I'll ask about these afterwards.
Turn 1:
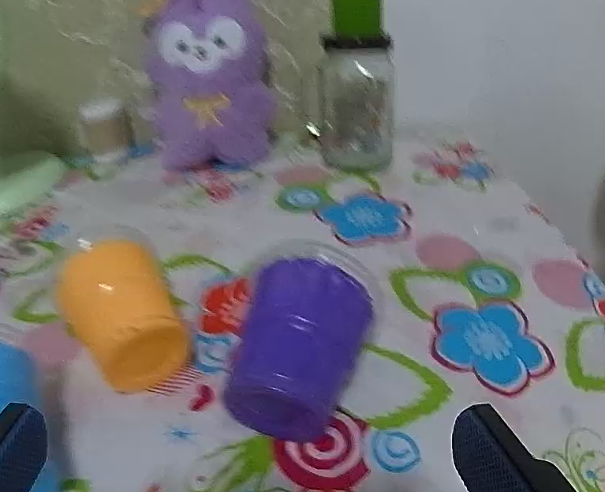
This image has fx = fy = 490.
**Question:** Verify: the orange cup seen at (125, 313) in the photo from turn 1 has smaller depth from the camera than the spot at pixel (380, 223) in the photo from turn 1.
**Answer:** yes

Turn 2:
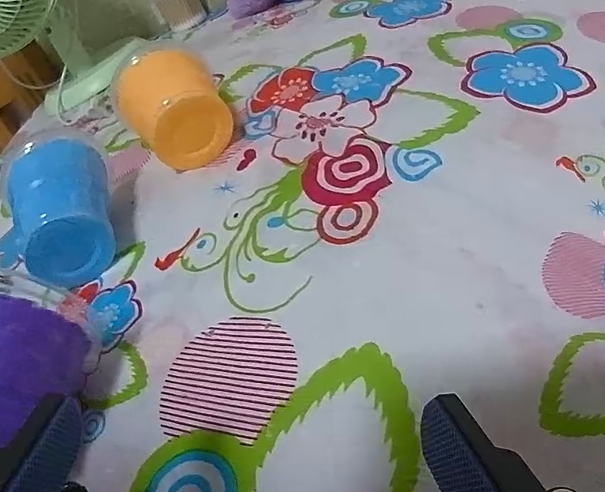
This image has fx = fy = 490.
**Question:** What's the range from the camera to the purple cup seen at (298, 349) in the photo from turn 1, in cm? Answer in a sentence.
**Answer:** The depth of the purple cup seen at (298, 349) in the photo from turn 1 is 21.5 centimetres.

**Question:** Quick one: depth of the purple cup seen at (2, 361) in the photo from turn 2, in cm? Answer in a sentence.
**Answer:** The range from the camera to the purple cup seen at (2, 361) in the photo from turn 2 is 15.0 centimetres.

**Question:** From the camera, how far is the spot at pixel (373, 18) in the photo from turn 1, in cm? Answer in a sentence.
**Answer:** The spot at pixel (373, 18) in the photo from turn 1 sits 43.2 centimetres from the camera.

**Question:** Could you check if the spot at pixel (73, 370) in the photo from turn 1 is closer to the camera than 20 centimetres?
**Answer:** no

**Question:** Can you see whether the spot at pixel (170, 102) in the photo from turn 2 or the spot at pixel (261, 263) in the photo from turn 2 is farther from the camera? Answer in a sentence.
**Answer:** Comparing the spot at pixel (170, 102) in the photo from turn 2 with the spot at pixel (261, 263) in the photo from turn 2, the object at greater depth is the spot at pixel (170, 102) in the photo from turn 2.

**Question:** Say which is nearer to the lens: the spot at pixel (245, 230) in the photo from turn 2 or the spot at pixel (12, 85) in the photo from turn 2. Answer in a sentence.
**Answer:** In the comparison between the spot at pixel (245, 230) in the photo from turn 2 and the spot at pixel (12, 85) in the photo from turn 2, the closer to the camera is the spot at pixel (245, 230) in the photo from turn 2.

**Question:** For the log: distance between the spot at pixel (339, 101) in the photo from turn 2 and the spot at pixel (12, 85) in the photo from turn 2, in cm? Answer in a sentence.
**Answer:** A string stretched from the spot at pixel (339, 101) in the photo from turn 2 to the spot at pixel (12, 85) in the photo from turn 2 would measure 64.3 centimetres.

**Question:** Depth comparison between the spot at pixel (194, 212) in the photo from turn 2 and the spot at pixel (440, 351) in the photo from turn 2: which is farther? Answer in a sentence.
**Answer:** Of the spot at pixel (194, 212) in the photo from turn 2 and the spot at pixel (440, 351) in the photo from turn 2, the camera is farther from the spot at pixel (194, 212) in the photo from turn 2.

